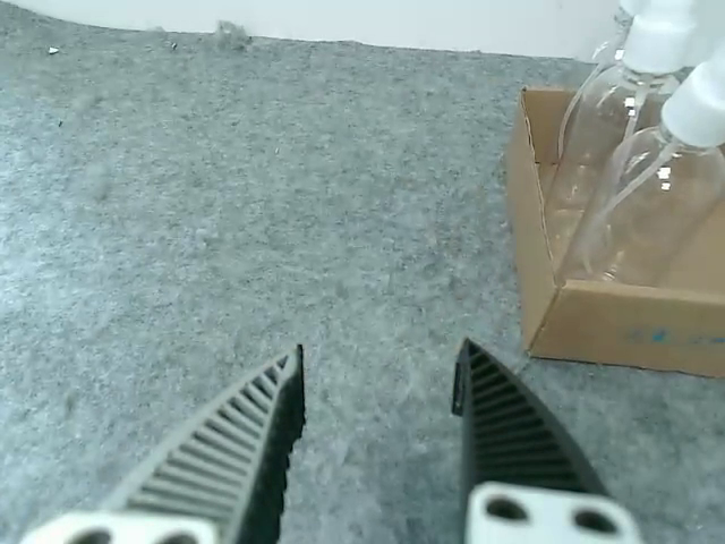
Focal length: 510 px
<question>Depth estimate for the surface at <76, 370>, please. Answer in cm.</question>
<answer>about 22.2 cm</answer>
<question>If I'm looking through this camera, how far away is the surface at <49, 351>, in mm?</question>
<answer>about 229 mm</answer>
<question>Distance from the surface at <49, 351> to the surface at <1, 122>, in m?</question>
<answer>about 0.201 m</answer>
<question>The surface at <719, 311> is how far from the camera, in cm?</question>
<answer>about 18.3 cm</answer>
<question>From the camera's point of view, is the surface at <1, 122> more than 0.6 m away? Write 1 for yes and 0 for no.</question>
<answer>0</answer>
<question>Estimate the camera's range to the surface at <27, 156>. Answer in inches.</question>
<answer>about 12.4 in</answer>
